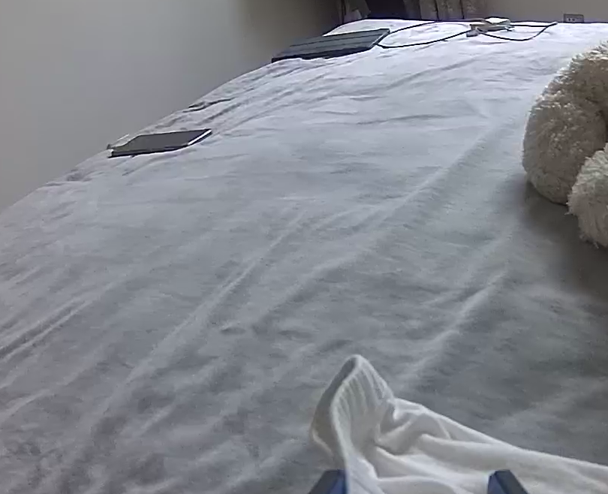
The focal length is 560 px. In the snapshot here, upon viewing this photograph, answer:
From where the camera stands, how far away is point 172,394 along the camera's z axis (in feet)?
0.954

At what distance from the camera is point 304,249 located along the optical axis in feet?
1.290

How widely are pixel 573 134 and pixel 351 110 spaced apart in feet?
1.373

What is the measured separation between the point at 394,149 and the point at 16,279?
16.00 inches

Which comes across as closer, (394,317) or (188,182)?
(394,317)

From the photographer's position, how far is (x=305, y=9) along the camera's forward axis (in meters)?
2.275

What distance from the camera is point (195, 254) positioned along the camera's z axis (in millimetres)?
444

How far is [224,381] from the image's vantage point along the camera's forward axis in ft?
0.945

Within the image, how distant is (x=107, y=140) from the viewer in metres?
1.665

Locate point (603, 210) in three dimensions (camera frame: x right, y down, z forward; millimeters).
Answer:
(168, -26, 289)

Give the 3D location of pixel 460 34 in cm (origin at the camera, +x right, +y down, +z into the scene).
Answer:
(32.3, -48.4, 115.7)

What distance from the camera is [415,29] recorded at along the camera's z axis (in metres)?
1.324

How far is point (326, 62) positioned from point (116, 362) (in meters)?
0.960

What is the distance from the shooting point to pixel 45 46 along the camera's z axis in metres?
1.452

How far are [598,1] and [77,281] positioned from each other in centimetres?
222.1

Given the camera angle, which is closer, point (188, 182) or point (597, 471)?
point (597, 471)

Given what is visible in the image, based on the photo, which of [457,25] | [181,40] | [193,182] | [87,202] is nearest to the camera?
[193,182]
